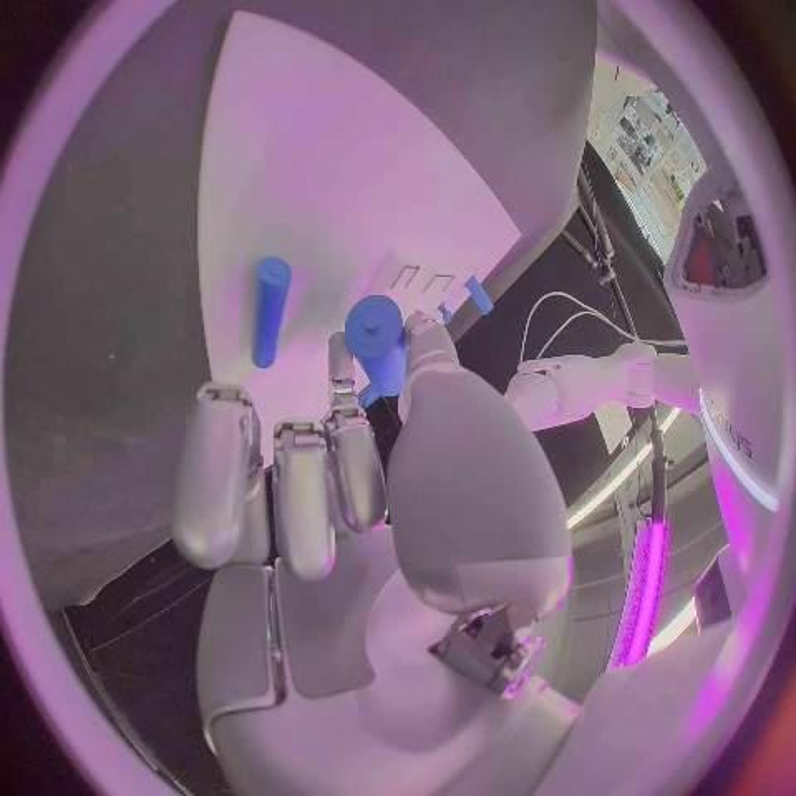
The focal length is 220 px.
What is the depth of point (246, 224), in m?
0.062
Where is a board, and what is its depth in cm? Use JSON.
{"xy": [330, 151], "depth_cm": 6.0}
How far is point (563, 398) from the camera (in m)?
0.344
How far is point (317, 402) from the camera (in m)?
0.237
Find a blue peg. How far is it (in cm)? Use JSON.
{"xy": [269, 310], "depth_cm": 8.3}
